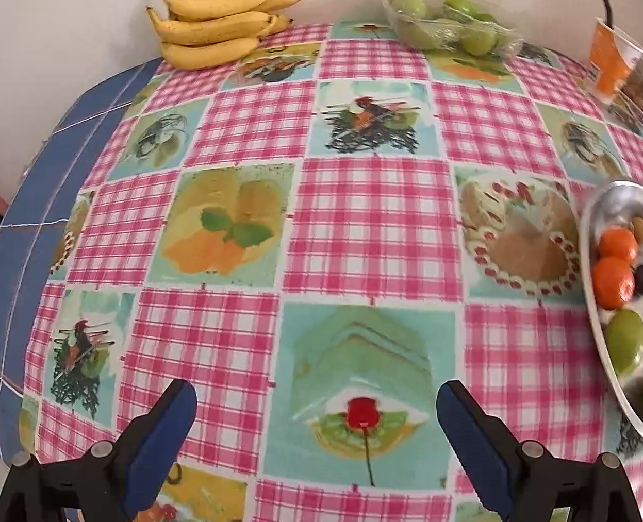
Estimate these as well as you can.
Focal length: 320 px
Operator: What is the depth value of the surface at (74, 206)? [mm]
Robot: about 302 millimeters
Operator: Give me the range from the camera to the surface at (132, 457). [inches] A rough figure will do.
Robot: about 2 inches
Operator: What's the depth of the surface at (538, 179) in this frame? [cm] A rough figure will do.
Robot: about 23 centimeters
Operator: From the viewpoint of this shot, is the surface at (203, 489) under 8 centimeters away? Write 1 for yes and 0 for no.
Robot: 0
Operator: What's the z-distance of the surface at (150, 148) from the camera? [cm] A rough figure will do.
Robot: about 31 centimeters
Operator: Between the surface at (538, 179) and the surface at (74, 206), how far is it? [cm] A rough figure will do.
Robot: about 50 centimeters
